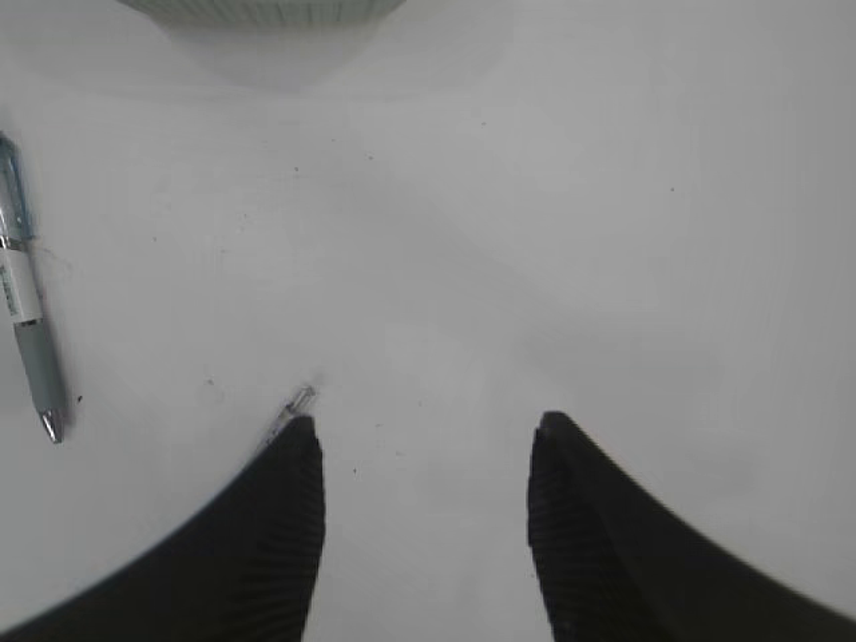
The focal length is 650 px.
1. Report the depth value at the blue-grey pen seen at (28, 336).
28.5cm
2. Is the blue-grey pen seen at (28, 336) positioned to the left or right of the gripper in this frame?
left
